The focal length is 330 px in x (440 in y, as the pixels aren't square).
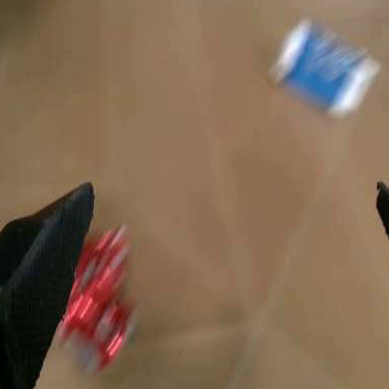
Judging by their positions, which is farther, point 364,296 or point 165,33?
point 165,33

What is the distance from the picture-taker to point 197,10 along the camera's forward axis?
58.6 centimetres

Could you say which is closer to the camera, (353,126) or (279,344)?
(279,344)

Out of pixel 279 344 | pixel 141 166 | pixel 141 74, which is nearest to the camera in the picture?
pixel 279 344

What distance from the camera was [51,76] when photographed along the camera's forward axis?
0.47m

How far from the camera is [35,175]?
0.39 metres

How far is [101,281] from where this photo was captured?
0.924 feet

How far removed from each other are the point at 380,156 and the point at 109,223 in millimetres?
379

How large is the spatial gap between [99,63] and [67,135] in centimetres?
11.7

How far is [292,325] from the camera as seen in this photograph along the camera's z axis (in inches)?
13.28

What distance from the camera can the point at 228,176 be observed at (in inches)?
16.49

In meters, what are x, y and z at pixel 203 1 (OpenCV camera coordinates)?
(0.018, -0.269, 0.603)

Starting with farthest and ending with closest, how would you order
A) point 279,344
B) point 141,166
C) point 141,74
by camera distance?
1. point 141,74
2. point 141,166
3. point 279,344

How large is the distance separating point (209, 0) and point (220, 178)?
32.0 cm

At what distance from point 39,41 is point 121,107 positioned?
0.17 m

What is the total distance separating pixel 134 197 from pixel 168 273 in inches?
3.36

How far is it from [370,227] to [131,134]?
12.53 inches

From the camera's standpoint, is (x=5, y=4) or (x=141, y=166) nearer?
(x=141, y=166)

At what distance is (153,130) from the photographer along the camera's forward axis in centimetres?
44.2

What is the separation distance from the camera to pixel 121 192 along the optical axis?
0.39m

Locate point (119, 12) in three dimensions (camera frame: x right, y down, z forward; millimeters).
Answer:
(-129, -235, 560)

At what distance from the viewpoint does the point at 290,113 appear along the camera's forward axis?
1.591 ft

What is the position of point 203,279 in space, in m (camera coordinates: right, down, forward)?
(0.010, 0.068, 0.352)
